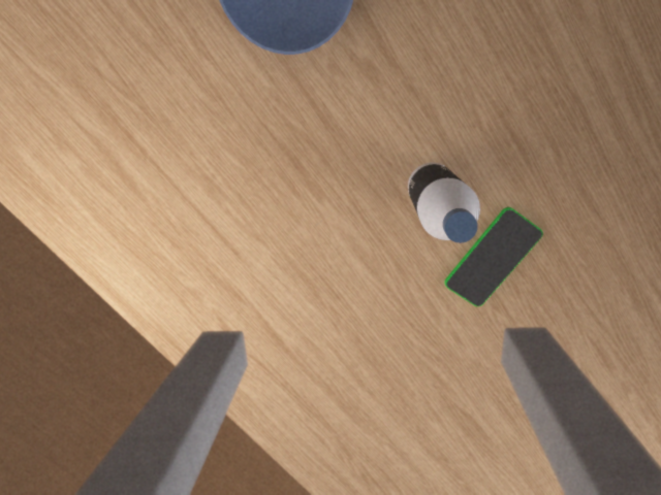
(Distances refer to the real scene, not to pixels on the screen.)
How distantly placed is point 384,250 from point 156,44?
1.236ft

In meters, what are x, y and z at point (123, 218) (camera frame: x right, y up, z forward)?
(-0.276, 0.040, 0.594)

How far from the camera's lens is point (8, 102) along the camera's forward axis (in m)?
0.55

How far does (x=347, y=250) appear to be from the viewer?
22.94 inches

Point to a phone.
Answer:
[494, 257]

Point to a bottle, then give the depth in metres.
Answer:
[444,203], 0.393 metres

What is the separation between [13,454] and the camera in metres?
1.99

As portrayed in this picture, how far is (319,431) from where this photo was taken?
2.288 ft

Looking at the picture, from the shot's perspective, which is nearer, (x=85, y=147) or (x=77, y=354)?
(x=85, y=147)

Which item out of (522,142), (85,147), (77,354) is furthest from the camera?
(77,354)

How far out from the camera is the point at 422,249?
1.879ft

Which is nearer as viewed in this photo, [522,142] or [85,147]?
[522,142]

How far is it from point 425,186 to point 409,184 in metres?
0.09

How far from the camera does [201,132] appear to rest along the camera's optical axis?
1.788ft

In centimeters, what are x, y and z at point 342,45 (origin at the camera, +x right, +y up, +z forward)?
(1.7, 24.0, 49.5)

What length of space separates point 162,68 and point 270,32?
0.14m

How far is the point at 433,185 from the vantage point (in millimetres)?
421

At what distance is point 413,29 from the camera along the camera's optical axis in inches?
18.93

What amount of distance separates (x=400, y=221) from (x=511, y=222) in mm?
150
